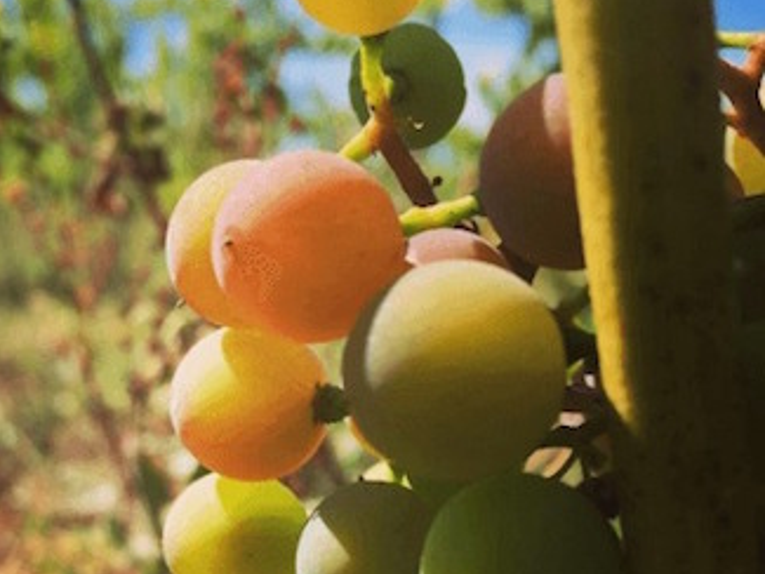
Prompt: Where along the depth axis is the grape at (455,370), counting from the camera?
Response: 13.4 cm.

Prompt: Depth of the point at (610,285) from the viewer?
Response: 13.1 cm.

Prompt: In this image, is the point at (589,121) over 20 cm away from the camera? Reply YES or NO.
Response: NO.

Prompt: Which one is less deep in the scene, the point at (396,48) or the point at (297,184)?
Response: The point at (297,184).

